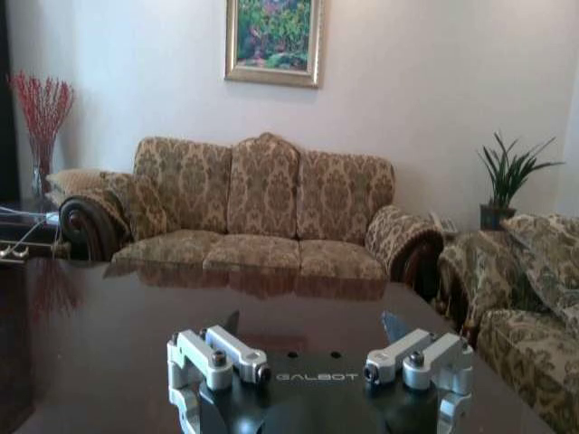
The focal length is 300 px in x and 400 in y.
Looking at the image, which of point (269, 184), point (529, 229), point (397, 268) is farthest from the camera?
point (269, 184)

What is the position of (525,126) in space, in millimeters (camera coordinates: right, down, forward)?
(2060, -637, 2576)

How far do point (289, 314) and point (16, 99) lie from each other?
2973 millimetres

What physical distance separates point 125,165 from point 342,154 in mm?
1855

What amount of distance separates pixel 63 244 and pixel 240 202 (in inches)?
44.20

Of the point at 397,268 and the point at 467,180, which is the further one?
the point at 467,180

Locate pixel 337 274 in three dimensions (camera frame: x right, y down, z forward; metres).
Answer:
(0.264, 0.226, 1.701)

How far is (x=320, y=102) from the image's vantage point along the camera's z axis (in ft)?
8.354

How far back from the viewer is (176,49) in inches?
97.55

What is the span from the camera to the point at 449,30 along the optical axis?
8.162 ft

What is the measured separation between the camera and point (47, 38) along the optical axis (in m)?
2.460

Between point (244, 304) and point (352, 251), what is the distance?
1092 mm

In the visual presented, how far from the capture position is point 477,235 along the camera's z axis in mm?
1499

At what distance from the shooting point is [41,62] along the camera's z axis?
2.479 metres

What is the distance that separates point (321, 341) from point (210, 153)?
1.763 m

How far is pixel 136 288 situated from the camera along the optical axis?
1084 millimetres

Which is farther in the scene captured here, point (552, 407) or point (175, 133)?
point (175, 133)

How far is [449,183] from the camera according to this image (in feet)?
8.600

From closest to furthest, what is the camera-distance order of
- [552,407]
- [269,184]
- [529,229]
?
[552,407] → [529,229] → [269,184]

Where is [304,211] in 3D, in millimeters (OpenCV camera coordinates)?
(94, -65, 2275)

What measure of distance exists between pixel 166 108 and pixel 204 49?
1.618 feet

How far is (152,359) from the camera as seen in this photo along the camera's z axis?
710mm

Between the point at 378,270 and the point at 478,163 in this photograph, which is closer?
the point at 378,270
